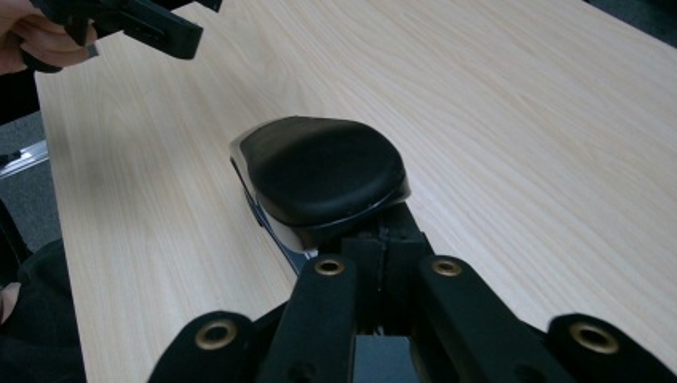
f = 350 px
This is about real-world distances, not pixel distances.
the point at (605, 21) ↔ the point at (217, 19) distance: 45.8 cm
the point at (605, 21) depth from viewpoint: 38.2 cm
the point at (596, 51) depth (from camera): 36.0 cm
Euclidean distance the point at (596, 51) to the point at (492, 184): 21.1 cm
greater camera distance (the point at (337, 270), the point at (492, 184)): the point at (492, 184)
